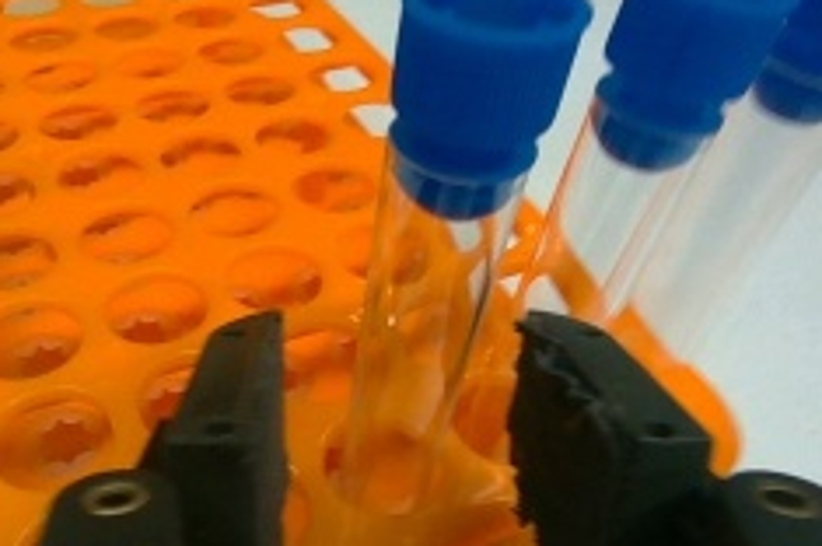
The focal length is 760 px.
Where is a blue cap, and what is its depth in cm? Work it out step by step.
Location: (519, 43)
Opposite edges: (393, 83), (560, 96)
Apparent span = sqrt((560 - 393)**2 + (96 - 83)**2) = 168 px
Real span ~ 1.4 cm
Distance = focal length * real span / apparent span = 760 * 1.4 / 168 = 6.3 cm
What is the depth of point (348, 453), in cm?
11.2
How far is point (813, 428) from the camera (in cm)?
18.9
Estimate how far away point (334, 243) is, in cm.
15.3
